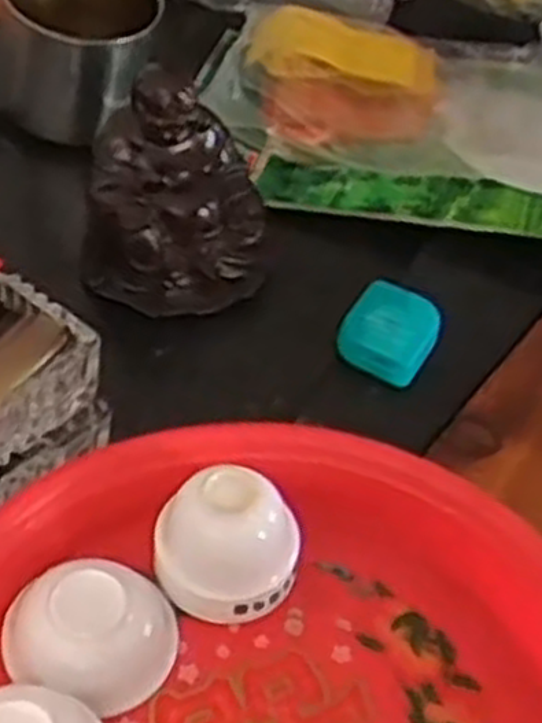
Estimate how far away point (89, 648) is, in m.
0.360
